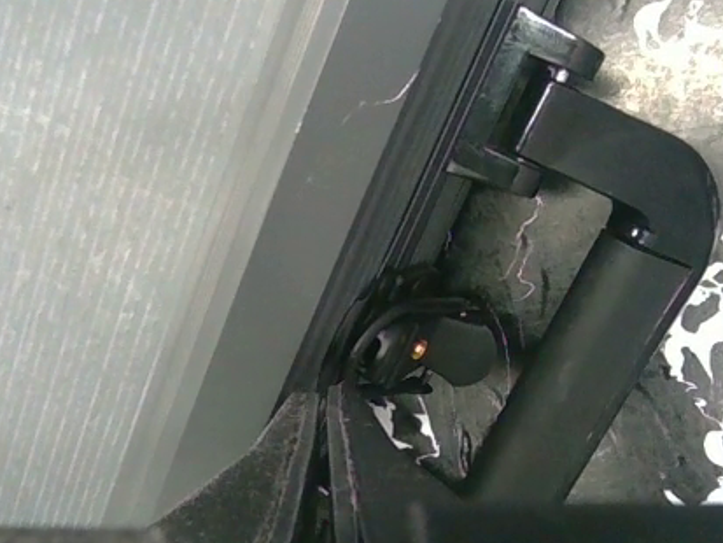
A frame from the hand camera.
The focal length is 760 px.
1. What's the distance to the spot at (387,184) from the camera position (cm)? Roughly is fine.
It's about 14 cm away.
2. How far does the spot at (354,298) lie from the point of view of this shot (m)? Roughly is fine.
About 0.15 m from the camera.
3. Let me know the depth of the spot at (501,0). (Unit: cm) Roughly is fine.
Estimated at 15 cm.
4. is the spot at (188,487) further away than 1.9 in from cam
yes
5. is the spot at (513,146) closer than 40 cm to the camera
yes
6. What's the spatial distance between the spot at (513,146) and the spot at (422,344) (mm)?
Just about 49 mm.
